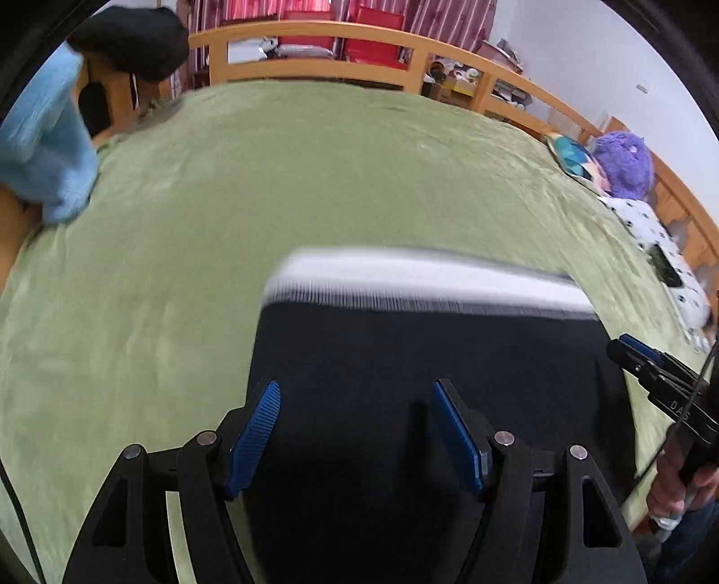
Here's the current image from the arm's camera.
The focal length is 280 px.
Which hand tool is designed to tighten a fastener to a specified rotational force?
A torque wrench
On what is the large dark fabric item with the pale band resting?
It is resting on a green sheet covering the bed.
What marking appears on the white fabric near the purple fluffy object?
Small dark spots
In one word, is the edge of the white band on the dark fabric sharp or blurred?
Blurred
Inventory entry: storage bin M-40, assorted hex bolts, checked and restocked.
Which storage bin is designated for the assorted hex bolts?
Bin M-40
From the camera's point of view, which is nearer: the spot at (427,359) or the point at (147,154)?
the spot at (427,359)
